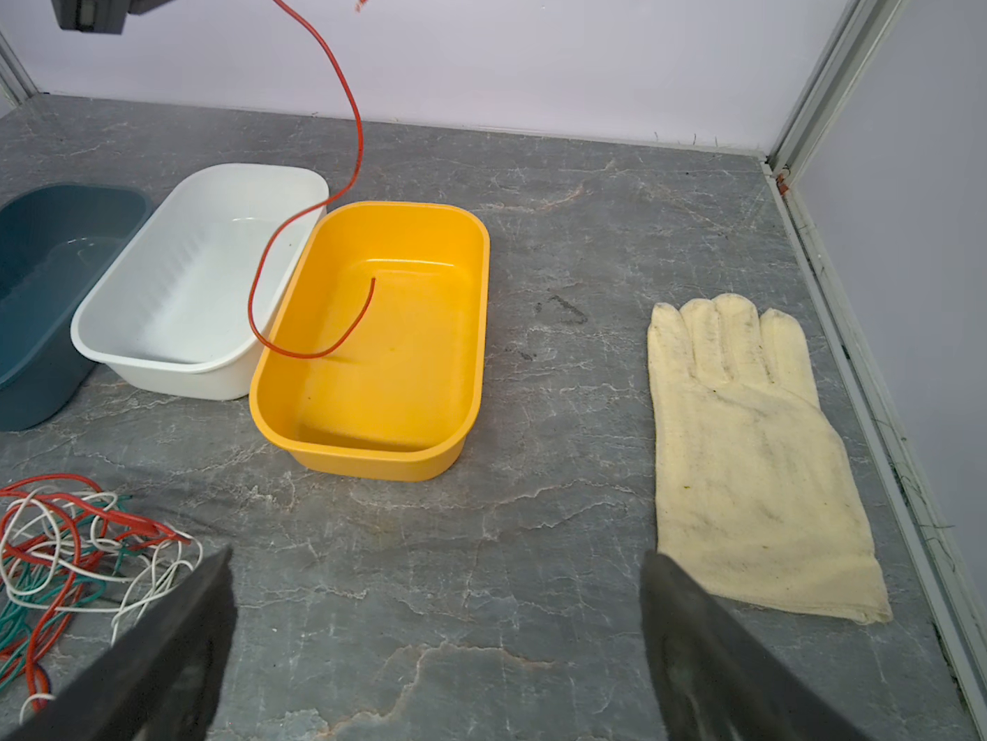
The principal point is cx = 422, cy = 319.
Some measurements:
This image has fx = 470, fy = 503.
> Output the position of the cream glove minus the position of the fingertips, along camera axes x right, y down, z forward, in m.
[0.225, 0.079, 0.229]
